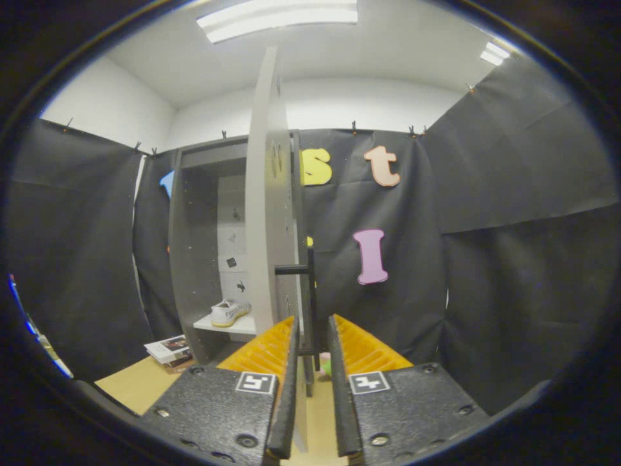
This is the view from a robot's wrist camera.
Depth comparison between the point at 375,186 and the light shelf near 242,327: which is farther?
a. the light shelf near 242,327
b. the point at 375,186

b. the point at 375,186

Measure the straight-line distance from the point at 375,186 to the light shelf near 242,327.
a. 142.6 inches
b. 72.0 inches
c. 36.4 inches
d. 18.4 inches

c. 36.4 inches

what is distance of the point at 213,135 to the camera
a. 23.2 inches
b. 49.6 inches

b. 49.6 inches

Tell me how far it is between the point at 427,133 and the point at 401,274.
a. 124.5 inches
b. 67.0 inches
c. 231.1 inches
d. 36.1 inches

d. 36.1 inches

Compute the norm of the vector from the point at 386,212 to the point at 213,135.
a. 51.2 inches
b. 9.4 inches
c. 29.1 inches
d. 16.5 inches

a. 51.2 inches

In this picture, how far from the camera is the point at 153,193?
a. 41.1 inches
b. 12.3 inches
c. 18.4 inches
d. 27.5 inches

a. 41.1 inches

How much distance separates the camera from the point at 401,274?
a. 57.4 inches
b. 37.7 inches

b. 37.7 inches

